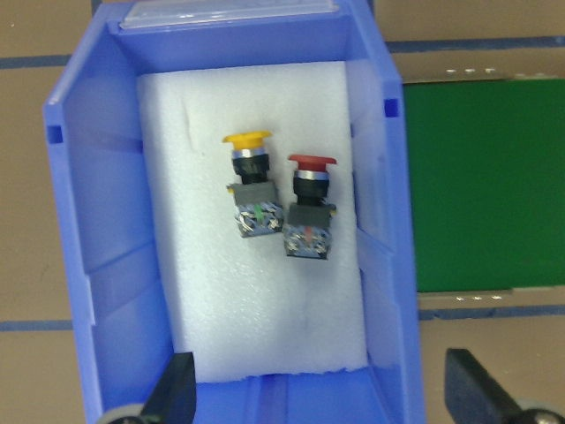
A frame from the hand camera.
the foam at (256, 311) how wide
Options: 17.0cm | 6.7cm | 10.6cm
17.0cm
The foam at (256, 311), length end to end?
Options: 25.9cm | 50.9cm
25.9cm
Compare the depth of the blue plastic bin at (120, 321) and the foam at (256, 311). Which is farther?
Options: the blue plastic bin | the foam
the foam
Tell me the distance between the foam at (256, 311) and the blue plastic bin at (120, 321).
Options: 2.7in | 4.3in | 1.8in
4.3in
